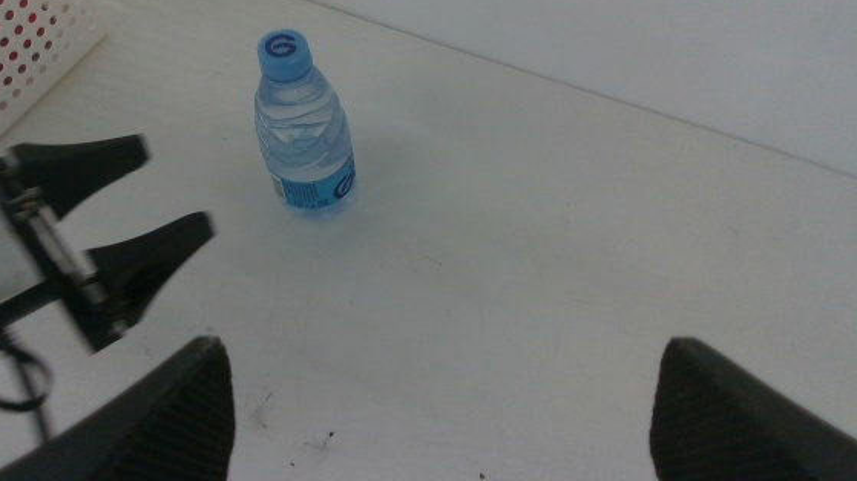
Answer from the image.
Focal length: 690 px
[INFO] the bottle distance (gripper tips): 36.0 cm
